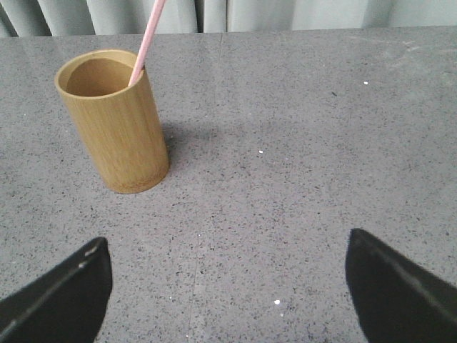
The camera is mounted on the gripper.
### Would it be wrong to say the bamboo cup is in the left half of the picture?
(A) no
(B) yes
(A)

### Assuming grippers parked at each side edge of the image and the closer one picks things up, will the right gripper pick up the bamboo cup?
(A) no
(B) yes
(A)

